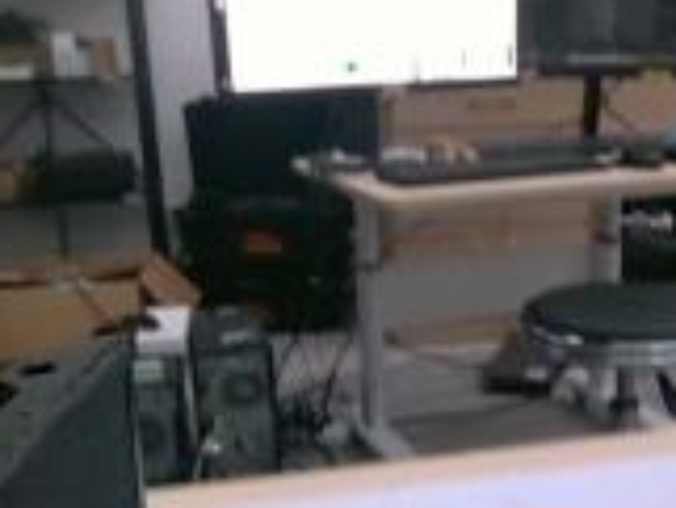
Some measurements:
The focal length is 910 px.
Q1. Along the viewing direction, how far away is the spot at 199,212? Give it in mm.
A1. Approximately 2893 mm.

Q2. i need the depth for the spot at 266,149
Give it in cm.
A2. The camera is 298.3 cm from the spot at 266,149.

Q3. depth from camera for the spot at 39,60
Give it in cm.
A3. 284.1 cm.

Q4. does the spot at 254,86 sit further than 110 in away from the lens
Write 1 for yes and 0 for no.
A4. 0

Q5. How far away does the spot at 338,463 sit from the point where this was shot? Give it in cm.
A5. Somewhere near 196.9 cm.

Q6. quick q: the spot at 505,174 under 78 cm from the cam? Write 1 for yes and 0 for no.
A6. 0

